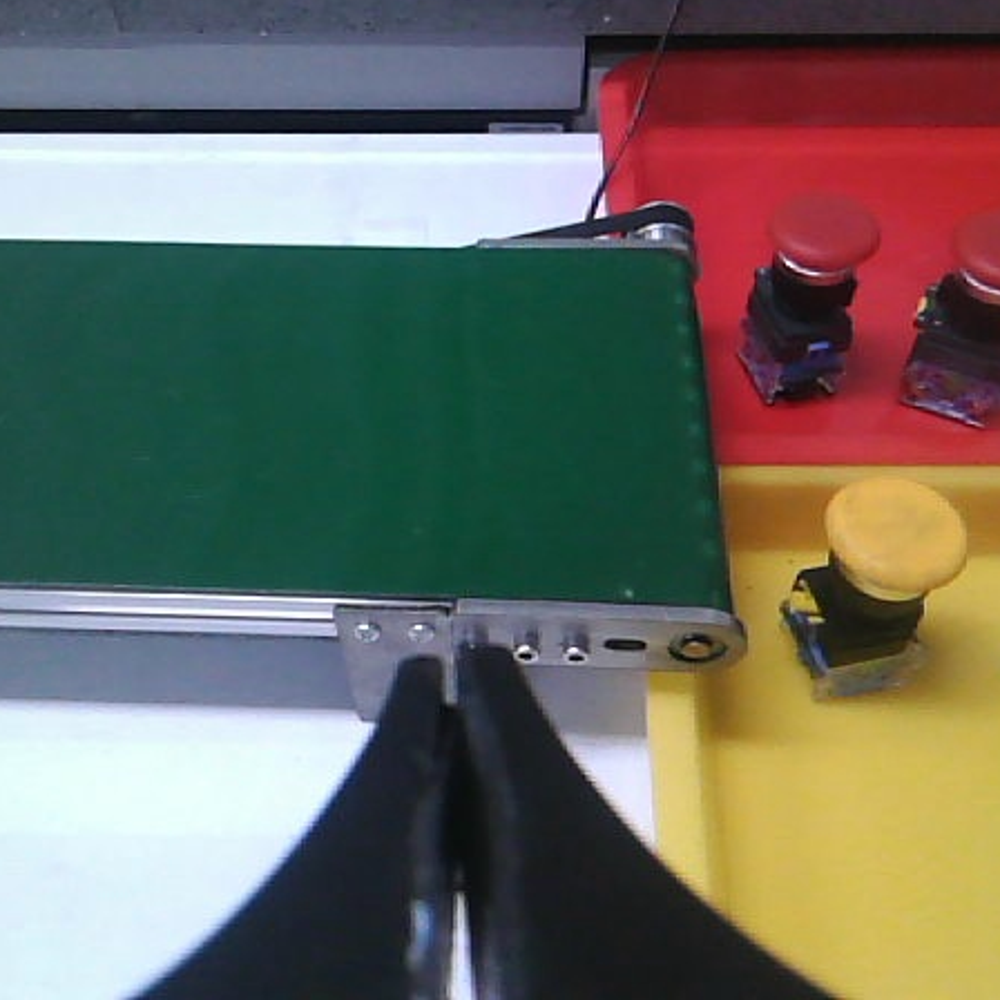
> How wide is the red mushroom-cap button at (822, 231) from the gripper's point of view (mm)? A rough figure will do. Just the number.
36
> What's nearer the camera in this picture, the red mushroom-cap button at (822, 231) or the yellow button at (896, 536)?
yellow button
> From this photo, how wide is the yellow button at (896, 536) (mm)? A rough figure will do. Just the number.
36
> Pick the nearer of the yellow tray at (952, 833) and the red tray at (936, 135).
yellow tray
